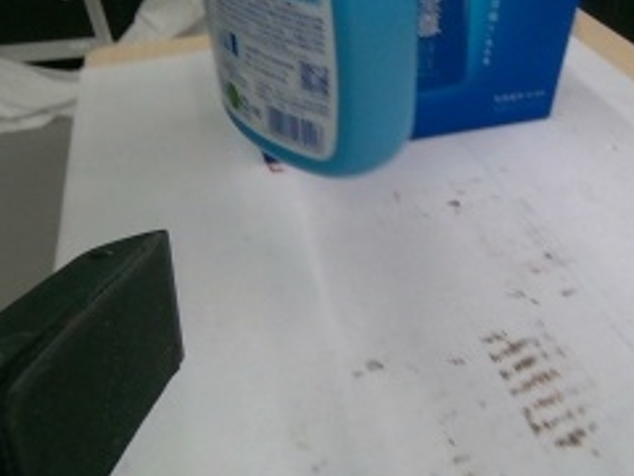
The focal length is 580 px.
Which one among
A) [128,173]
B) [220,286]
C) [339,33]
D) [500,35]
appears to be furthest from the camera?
[128,173]

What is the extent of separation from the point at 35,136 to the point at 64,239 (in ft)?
4.978

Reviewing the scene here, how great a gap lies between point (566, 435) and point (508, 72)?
0.919 ft

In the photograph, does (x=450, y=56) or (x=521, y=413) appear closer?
(x=521, y=413)

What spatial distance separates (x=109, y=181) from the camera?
17.29 inches

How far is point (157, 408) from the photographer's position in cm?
29.6

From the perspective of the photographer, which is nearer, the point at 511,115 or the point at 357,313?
the point at 357,313

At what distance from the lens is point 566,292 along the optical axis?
32.7cm

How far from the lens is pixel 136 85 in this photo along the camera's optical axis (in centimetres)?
54.5

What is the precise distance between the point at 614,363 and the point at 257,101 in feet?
0.741

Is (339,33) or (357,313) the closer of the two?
(339,33)

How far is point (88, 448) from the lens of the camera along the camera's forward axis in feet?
0.240

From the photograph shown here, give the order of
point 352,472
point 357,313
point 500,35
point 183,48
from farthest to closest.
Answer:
1. point 183,48
2. point 500,35
3. point 357,313
4. point 352,472

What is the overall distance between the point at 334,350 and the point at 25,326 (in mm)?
251

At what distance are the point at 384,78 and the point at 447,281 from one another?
0.181 meters

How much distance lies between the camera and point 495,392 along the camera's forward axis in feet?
0.930

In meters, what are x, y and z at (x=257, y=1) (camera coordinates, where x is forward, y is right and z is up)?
(0.190, -0.019, 0.078)

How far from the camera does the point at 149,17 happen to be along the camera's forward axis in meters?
1.677

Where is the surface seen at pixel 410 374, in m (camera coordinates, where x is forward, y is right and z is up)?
(0.296, 0.049, -0.070)

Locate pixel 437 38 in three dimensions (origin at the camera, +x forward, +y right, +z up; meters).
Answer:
(0.397, 0.086, 0.143)

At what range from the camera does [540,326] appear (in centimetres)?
31.0

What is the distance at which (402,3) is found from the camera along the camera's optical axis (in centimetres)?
17.6

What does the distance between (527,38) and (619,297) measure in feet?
0.686
